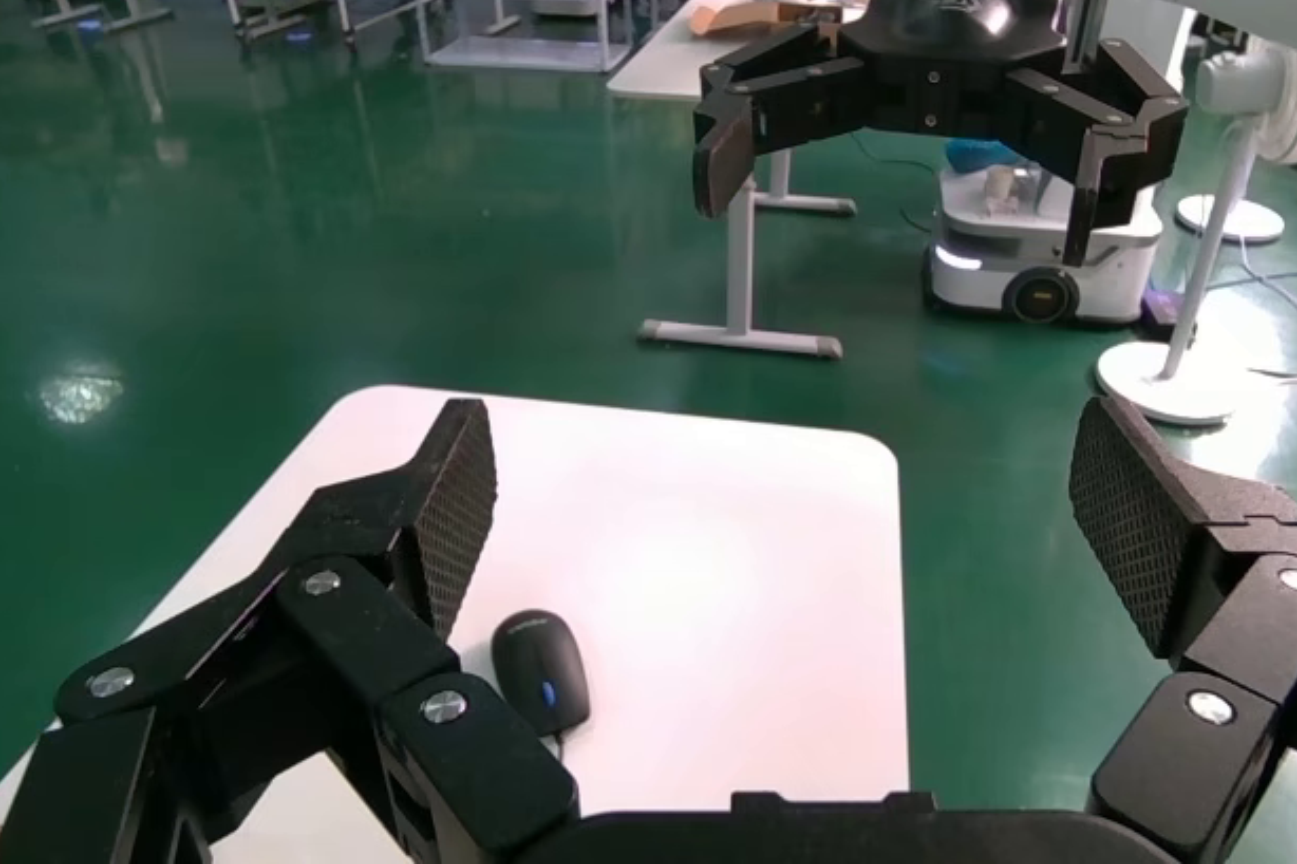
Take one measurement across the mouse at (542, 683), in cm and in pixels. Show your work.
Real size ≈ 8.3 cm
Edge pixels: (524, 611), (555, 734)
Size in pixels = √((555 - 524)² + (734 - 611)²) = 127 px
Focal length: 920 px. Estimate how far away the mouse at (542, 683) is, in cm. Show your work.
Depth = focal length × real size / size in pixels = 920 × 8.3 / 127 = 60.1 cm
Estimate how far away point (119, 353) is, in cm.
235.6
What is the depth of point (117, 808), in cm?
7.6
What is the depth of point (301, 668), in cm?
10.1
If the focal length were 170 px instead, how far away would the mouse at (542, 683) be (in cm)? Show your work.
Depth = focal length × real size / size in pixels = 170 × 8.3 / 127 = 11.1 cm
